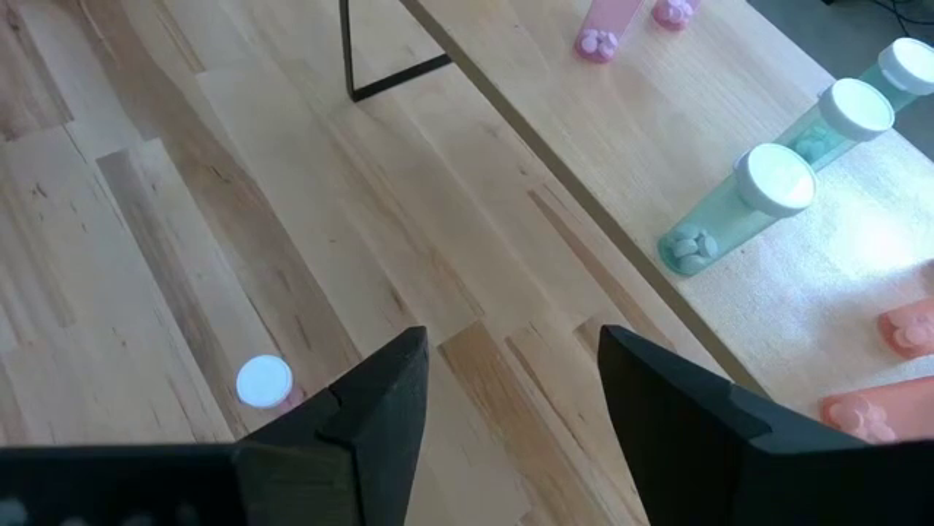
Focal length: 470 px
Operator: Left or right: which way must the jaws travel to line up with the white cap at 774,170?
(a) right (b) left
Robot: (a)
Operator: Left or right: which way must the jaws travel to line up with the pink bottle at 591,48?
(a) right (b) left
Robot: (a)
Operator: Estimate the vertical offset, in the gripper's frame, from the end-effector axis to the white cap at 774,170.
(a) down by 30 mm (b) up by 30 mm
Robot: (b)
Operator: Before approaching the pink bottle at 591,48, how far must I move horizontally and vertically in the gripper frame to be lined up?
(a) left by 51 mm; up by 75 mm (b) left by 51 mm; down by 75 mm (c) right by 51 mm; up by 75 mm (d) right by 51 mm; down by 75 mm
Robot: (c)
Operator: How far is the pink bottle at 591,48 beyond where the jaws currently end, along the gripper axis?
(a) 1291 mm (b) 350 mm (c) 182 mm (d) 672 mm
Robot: (c)
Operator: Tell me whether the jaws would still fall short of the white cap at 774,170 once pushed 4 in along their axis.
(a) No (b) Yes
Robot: (a)
